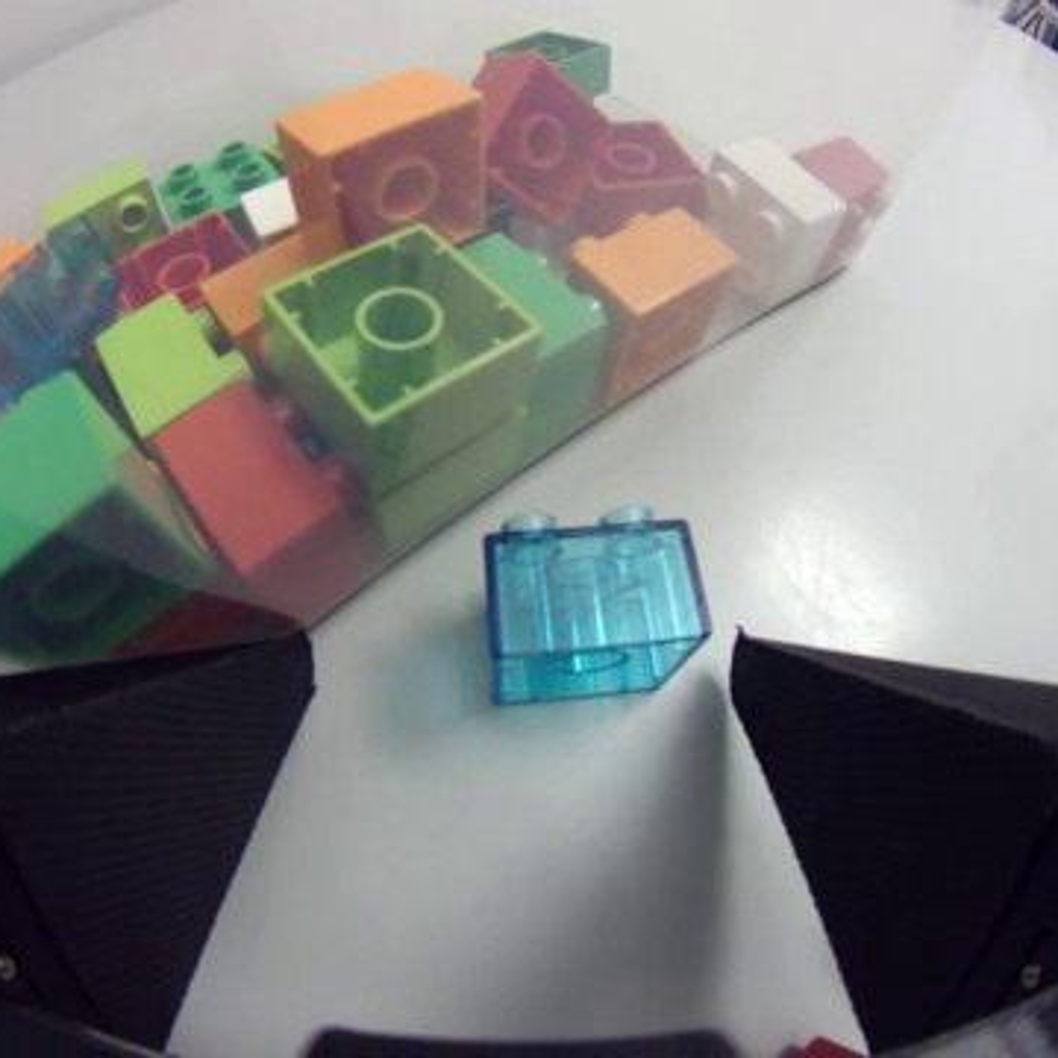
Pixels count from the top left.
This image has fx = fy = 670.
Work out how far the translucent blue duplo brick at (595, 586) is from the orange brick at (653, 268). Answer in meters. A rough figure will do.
0.06 m
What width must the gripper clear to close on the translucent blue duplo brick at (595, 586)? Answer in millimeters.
30 mm
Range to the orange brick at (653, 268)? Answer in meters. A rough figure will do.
0.11 m
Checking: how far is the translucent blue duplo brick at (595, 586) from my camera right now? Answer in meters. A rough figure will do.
0.09 m
